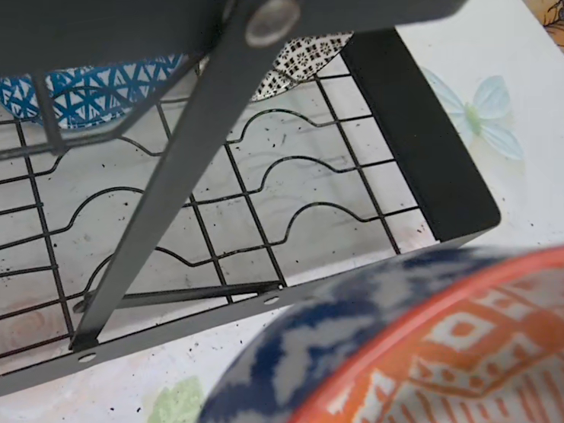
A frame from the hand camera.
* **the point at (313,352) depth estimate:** 8 cm
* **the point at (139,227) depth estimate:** 12 cm
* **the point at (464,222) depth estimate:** 36 cm
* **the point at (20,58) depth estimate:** 6 cm
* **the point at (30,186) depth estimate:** 29 cm
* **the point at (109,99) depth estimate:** 32 cm
